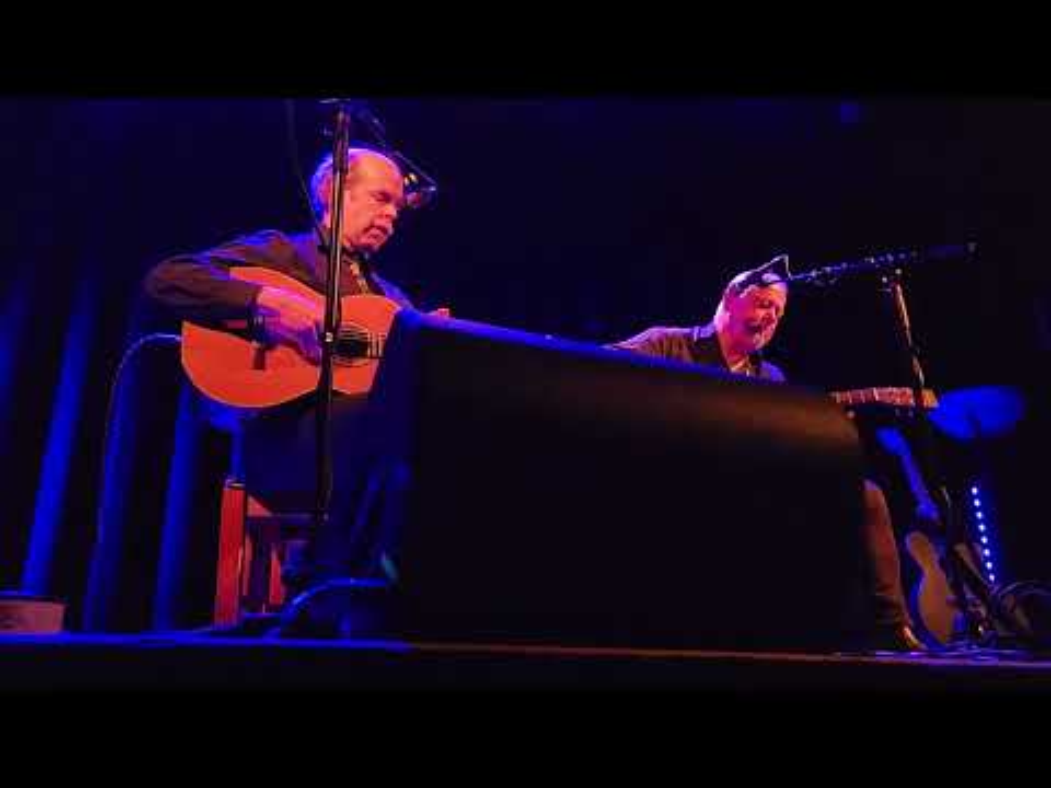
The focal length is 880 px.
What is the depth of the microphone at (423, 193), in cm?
240.8
